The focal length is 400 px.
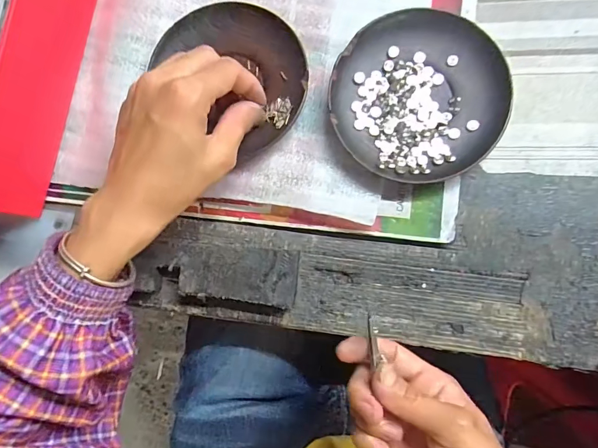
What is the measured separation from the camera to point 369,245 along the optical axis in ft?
0.945

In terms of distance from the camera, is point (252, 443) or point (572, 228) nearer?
point (572, 228)

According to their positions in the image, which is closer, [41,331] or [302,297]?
[41,331]

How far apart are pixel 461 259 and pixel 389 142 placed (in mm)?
96

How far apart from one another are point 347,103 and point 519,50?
0.128 metres

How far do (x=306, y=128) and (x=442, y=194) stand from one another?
108 mm

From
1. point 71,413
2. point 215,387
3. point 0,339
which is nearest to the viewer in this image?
point 0,339

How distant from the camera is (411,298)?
0.920 ft

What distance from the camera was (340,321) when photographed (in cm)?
28.7

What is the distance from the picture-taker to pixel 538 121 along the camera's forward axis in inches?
10.95

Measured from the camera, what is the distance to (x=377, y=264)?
0.287 meters

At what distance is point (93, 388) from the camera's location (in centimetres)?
24.7

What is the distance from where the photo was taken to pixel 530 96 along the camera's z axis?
0.281 m

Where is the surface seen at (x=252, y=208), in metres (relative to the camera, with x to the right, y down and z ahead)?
(-0.035, -0.012, 0.299)

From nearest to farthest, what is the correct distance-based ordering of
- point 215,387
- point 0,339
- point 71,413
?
point 0,339 → point 71,413 → point 215,387

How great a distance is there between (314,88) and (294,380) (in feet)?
0.814

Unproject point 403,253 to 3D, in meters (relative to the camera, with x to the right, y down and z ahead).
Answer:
(0.075, 0.021, 0.284)

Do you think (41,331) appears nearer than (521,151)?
Yes

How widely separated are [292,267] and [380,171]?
9.1cm

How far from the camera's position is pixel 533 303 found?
0.267 m

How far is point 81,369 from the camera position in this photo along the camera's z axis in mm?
230

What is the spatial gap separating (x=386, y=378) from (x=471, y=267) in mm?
99

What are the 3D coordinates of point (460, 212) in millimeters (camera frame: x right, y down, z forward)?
(113, -8, 279)
